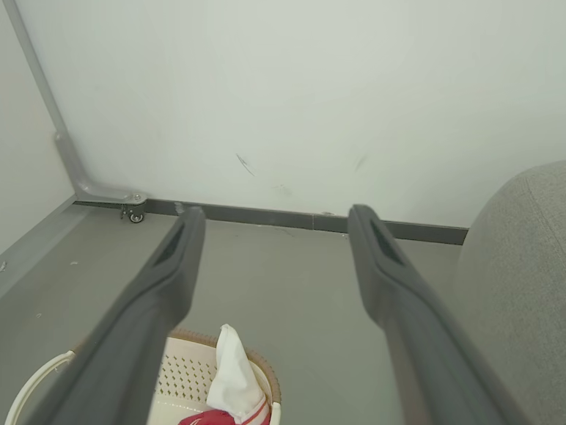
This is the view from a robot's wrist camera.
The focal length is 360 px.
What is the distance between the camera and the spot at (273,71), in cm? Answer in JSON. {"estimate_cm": 71.8}
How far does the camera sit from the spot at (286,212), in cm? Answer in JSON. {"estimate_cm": 91.5}
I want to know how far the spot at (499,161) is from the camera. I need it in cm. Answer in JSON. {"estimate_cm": 72.3}
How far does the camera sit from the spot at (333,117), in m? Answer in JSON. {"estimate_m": 0.747}
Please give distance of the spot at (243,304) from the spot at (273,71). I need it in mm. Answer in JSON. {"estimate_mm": 474}
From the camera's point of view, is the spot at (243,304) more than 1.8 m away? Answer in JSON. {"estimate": false}
